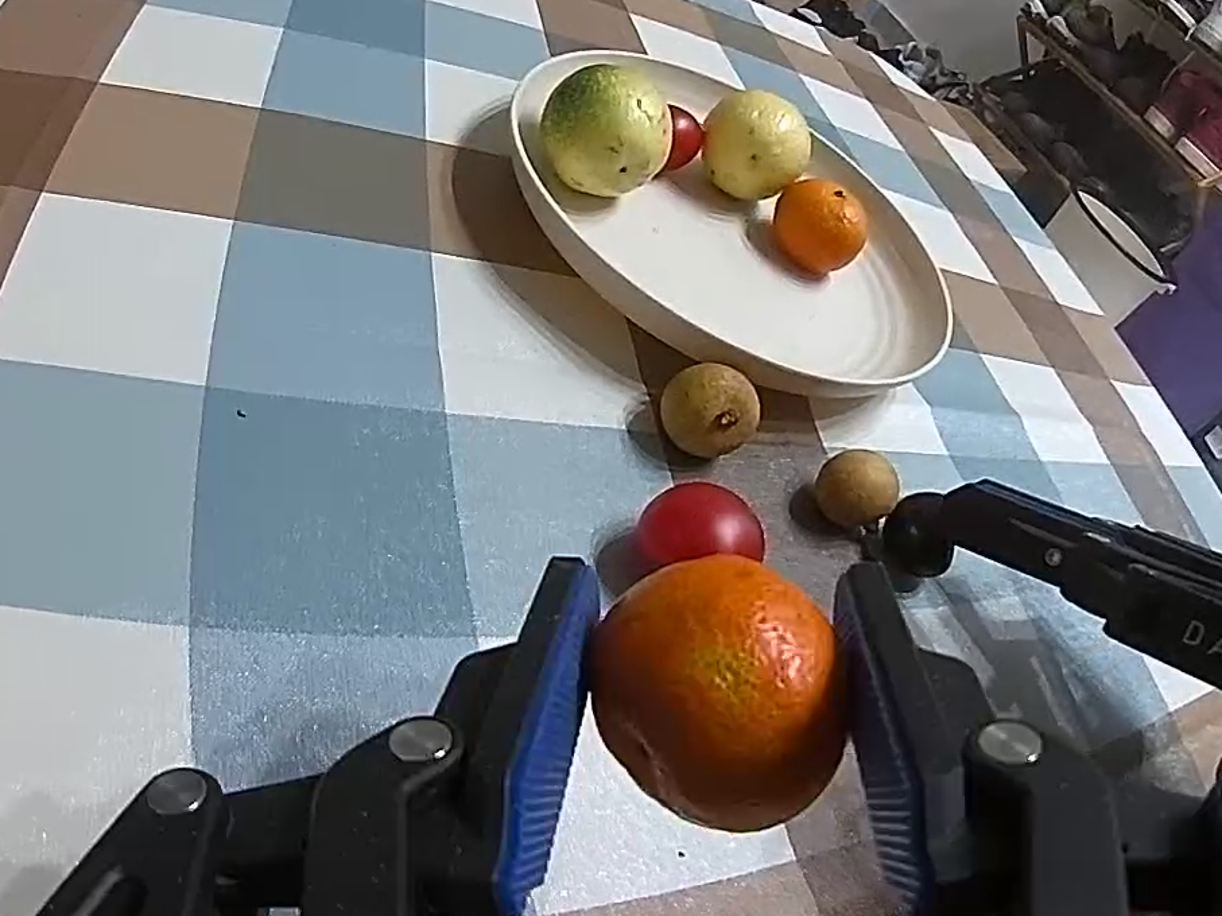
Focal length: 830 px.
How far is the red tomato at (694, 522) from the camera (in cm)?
20.6
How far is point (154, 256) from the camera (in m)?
0.193
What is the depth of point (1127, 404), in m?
0.456
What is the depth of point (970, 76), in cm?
231.3
